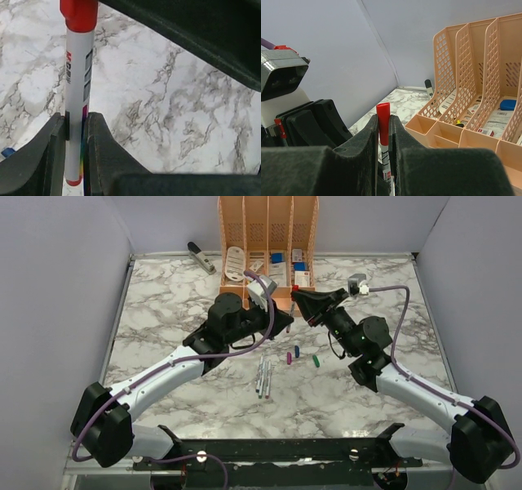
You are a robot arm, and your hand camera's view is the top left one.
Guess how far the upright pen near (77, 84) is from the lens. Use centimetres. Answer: 12.1 centimetres.
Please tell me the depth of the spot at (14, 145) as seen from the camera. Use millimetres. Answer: 379 millimetres.
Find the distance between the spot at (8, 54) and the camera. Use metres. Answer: 0.429 metres.
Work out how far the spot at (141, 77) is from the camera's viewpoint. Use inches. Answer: 20.0 inches.
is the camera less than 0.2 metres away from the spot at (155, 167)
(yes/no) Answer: No.
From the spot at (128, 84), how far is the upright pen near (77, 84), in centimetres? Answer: 37.1 centimetres.
